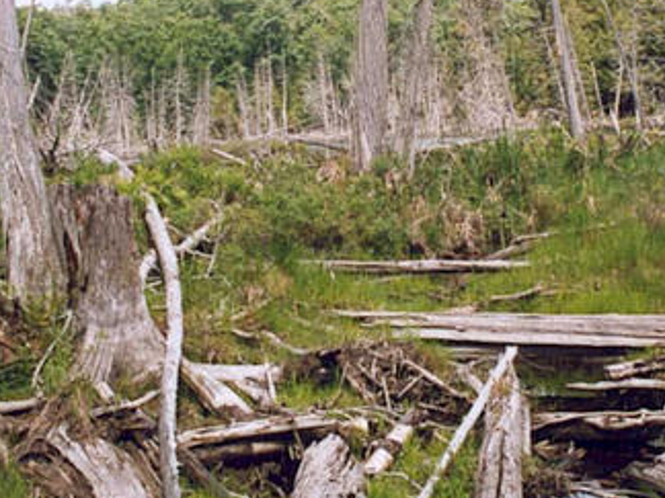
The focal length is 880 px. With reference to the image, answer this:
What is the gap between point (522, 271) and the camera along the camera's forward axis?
7882 mm

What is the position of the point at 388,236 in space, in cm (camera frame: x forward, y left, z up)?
(865, -57, 12)

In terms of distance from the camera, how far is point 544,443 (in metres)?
5.46

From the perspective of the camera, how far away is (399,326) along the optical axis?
671 centimetres

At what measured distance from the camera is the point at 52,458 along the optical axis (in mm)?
4568

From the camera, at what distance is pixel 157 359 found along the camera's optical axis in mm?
5561

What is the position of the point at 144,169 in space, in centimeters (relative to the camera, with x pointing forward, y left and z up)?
(978, 202, 88)

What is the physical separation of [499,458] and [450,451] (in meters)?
0.26

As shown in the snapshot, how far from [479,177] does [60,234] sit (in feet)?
17.1

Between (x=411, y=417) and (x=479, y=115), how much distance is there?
527 inches

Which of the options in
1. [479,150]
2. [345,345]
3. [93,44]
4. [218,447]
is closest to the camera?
[218,447]

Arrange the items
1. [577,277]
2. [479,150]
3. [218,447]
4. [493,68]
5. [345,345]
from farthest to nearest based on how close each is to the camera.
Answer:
[493,68] → [479,150] → [577,277] → [345,345] → [218,447]

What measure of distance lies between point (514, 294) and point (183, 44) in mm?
65859

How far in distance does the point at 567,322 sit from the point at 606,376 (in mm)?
659

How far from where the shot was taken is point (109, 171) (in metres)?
8.77

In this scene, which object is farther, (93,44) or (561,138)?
(93,44)

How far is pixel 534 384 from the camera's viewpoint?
6.31 meters

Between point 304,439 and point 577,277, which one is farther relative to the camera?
point 577,277

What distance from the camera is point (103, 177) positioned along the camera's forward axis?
808 cm

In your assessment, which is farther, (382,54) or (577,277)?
(382,54)

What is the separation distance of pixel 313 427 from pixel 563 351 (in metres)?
2.23

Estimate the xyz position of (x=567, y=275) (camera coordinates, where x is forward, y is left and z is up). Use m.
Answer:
(7.61, -2.08, -0.24)

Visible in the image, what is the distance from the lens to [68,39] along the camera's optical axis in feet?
197
